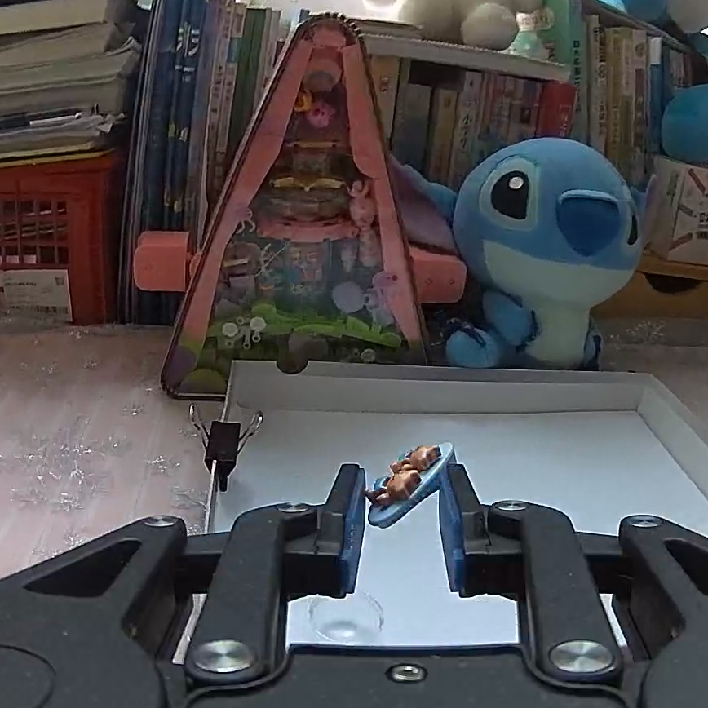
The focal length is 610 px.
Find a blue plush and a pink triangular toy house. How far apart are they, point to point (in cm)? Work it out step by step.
Blue plush: at (543, 218), depth: about 38.5 cm
Pink triangular toy house: at (303, 262), depth: about 37.9 cm
Difference across the image: about 15.7 cm
Depth difference = 38.5 - 37.9 = 0.6 cm
Distance = sqrt(difference across the image^2 + depth difference^2) = sqrt(15.7^2 + 0.6^2) = 15.7 cm
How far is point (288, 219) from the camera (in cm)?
36.7
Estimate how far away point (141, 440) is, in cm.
32.4
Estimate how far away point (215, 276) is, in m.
0.35
